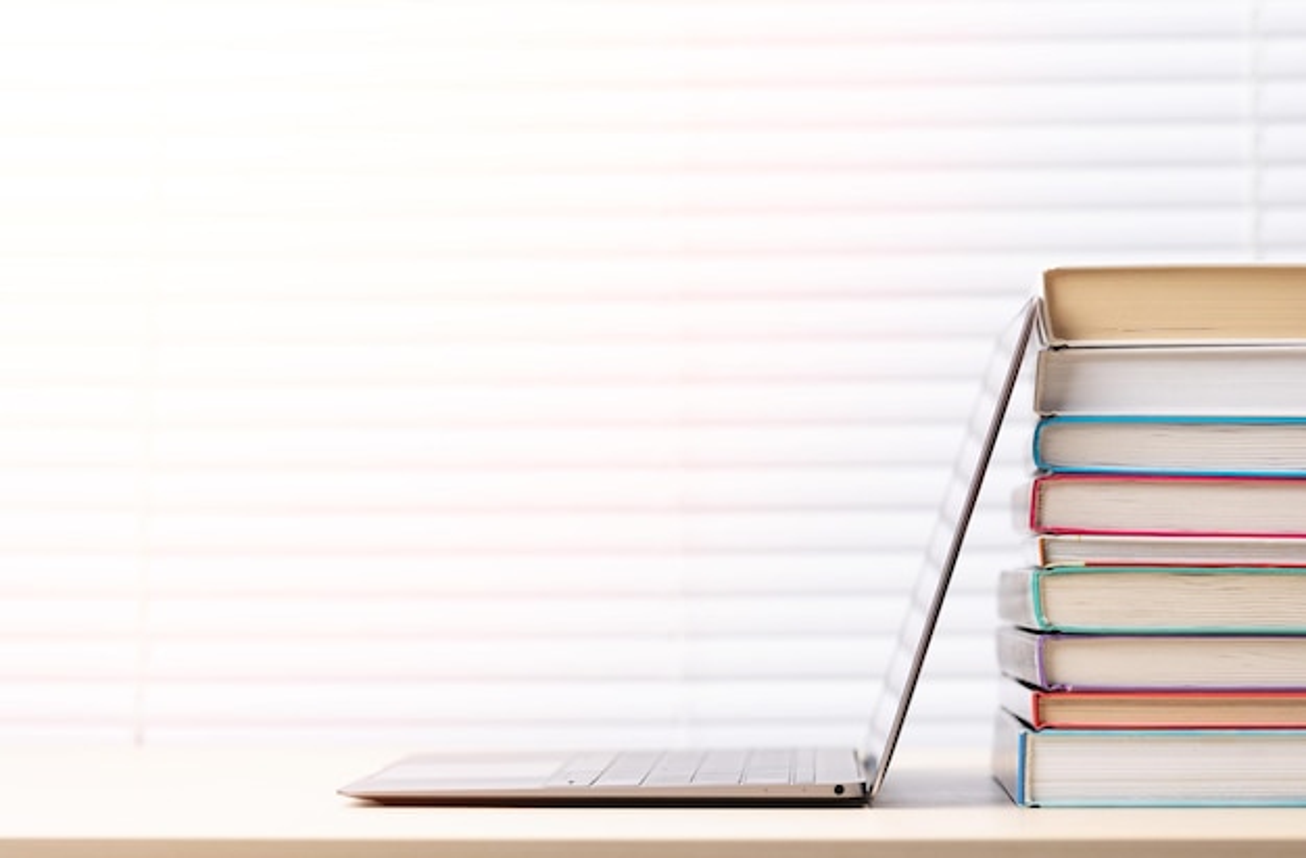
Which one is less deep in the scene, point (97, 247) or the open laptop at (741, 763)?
the open laptop at (741, 763)
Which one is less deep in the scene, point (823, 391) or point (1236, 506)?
point (1236, 506)
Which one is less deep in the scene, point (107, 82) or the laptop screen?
the laptop screen
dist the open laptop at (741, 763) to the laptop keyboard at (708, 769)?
3.4 cm
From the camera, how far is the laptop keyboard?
92.9 cm
